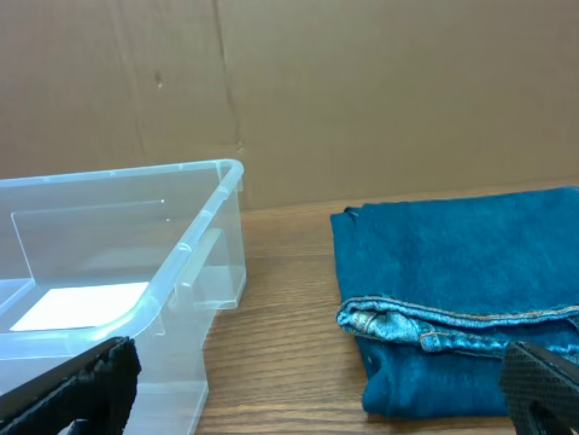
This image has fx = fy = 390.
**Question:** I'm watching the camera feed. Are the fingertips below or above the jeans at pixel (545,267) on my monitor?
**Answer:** below

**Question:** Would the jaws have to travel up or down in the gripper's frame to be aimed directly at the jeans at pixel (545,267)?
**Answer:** down

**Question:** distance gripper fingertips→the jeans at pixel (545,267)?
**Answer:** 30.8 cm

